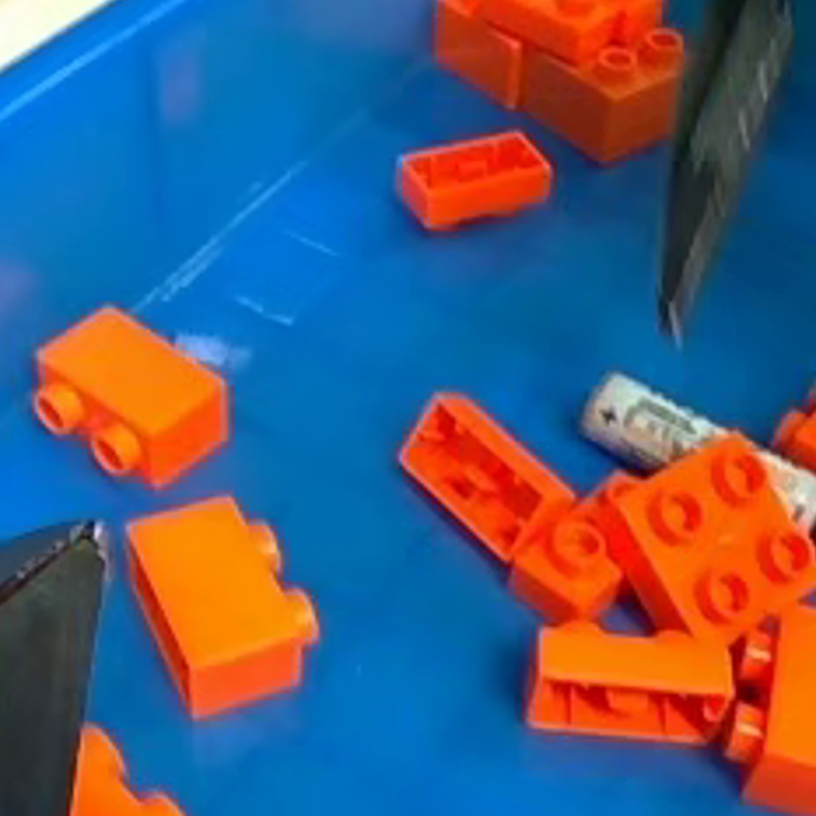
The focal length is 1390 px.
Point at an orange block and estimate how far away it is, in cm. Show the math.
Position in the image: (117, 390)
Endpoints: (45, 344), (207, 454)
Size in the image = √((207 - 45)² + (454 - 344)²) = 196 px
Actual size ≈ 3.5 cm
Depth = focal length · actual size / size in the image = 1390 · 3.5 / 196 = 24.8 cm
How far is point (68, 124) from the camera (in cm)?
24.0
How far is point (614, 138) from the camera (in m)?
0.321
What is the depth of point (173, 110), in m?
0.265
